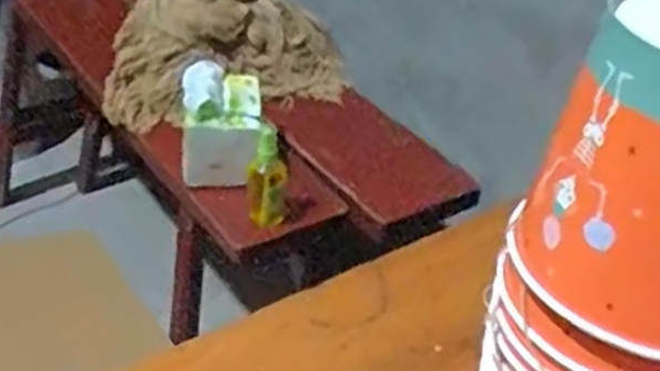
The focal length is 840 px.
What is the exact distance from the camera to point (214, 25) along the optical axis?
46.55 inches

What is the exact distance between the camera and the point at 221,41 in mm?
1183

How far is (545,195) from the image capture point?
432mm

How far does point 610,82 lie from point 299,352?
0.268 meters

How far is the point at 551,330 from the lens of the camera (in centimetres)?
43.3

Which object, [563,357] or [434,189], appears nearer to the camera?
[563,357]

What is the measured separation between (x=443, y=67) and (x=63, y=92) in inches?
33.60

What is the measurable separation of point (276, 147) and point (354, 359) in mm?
417

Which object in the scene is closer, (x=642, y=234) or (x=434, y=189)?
(x=642, y=234)

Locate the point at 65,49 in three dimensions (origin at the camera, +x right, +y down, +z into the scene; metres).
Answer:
(-0.536, -0.272, 1.736)

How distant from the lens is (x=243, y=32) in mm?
1211

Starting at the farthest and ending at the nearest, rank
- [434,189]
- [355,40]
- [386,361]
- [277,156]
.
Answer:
[355,40], [434,189], [277,156], [386,361]

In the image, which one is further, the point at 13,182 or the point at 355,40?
the point at 13,182

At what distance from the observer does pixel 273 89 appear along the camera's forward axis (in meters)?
1.223

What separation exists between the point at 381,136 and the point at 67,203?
2.942 feet

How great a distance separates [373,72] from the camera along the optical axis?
1370 mm

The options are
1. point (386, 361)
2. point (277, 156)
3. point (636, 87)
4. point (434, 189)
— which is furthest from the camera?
point (434, 189)

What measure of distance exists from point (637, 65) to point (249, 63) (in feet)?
2.879

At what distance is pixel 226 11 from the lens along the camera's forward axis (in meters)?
1.191

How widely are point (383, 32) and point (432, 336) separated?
2.801ft

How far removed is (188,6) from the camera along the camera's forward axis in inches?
45.65

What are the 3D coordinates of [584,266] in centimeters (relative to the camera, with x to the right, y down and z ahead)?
(12.3, 3.9, 40.3)

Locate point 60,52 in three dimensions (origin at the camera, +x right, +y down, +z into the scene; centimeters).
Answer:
(-54.5, -26.8, 173.6)
